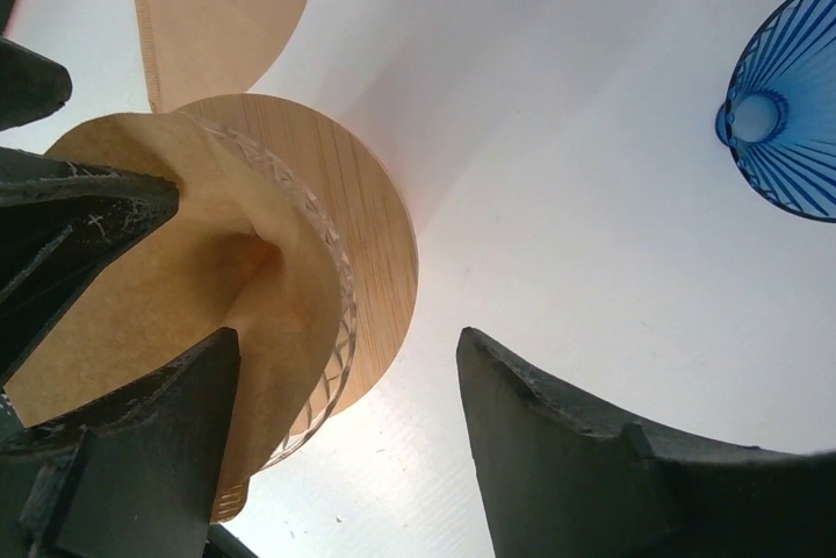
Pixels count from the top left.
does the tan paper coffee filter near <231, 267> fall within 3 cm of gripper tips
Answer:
no
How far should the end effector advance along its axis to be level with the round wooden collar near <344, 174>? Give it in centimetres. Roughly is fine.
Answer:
about 5 cm
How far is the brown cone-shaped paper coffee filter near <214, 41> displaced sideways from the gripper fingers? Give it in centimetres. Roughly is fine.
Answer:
8 cm left
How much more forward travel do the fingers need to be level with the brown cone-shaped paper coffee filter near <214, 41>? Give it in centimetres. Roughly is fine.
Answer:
about 22 cm
